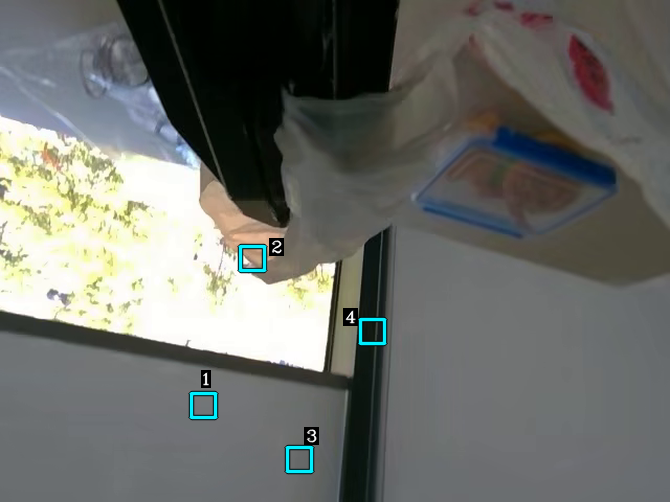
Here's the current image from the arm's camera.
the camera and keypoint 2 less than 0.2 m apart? yes
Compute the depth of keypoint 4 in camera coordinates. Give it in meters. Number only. 0.861
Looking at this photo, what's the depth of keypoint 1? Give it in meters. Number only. 0.793
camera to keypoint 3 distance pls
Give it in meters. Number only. 0.816
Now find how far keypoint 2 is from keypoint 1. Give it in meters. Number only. 0.773
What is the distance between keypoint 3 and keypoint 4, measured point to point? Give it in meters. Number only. 0.292
